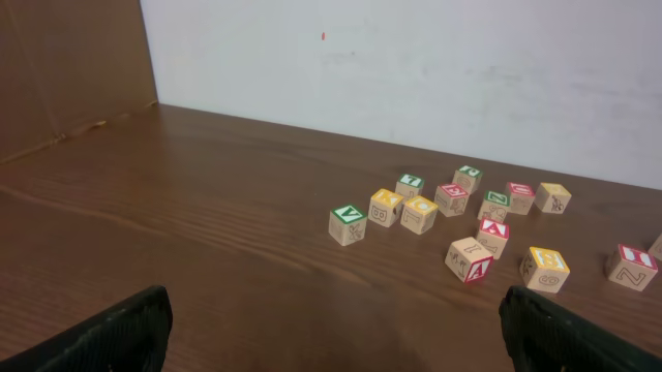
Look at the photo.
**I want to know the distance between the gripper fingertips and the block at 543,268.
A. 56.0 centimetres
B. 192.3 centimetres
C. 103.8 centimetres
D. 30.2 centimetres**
D

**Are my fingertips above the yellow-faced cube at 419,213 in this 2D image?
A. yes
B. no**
B

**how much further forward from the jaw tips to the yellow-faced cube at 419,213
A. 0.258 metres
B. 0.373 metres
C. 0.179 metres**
A

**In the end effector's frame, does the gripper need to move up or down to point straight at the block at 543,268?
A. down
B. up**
A

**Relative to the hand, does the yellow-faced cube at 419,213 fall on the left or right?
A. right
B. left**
A

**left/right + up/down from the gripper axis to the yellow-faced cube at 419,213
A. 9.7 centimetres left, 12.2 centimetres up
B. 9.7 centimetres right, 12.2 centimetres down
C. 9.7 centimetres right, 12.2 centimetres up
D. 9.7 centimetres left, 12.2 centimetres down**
B

